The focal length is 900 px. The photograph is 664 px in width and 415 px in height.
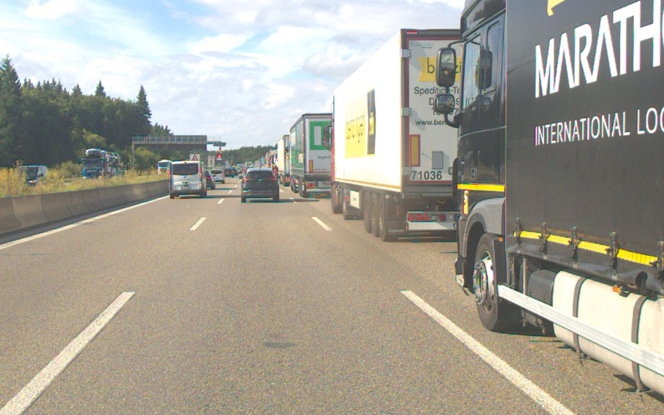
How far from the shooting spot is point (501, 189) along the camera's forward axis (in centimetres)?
828

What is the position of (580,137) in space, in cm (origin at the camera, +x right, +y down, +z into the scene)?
(172, -47, 634)

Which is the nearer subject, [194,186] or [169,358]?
[169,358]

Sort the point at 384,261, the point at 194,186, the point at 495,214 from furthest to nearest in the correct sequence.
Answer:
the point at 194,186
the point at 384,261
the point at 495,214

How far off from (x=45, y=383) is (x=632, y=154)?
13.8ft

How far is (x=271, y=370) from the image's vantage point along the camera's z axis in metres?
6.97

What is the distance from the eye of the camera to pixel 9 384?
6355 mm

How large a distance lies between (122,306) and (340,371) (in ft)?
12.5

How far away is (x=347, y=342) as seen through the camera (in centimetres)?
808

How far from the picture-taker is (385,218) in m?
19.3

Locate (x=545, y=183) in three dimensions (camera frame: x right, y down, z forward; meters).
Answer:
(1.65, -0.18, 7.08)

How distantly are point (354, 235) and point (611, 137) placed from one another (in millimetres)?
15458

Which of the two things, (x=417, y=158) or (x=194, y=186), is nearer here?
(x=417, y=158)

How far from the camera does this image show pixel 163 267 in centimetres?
1394

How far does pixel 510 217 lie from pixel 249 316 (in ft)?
9.71

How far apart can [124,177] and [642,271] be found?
43.9m

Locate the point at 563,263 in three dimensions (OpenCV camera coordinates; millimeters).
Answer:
(1852, 432, 7381)

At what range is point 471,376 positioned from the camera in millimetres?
6919

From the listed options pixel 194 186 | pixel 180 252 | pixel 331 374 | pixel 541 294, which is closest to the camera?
pixel 331 374

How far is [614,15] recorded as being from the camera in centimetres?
581

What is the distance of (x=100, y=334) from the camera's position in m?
8.19

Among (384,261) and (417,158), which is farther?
(417,158)

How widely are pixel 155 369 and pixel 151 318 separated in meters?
2.51
